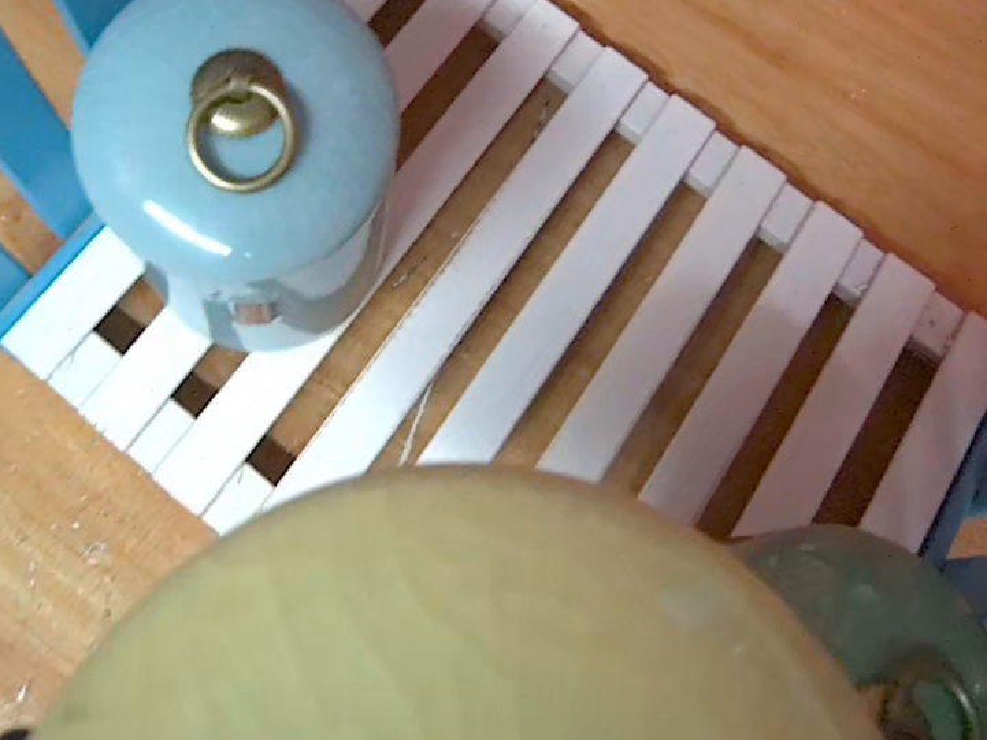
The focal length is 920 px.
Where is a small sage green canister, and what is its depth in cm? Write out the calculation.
Position in the image: (230, 111)
Edges: (73, 130), (389, 181)
Apparent size = √((389 - 73)² + (181 - 130)²) = 320 px
Actual size ≈ 7.6 cm
Depth = focal length · actual size / apparent size = 920 · 7.6 / 320 = 21.9 cm
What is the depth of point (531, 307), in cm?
31.6
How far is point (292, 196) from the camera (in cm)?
22.0
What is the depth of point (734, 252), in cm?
32.8
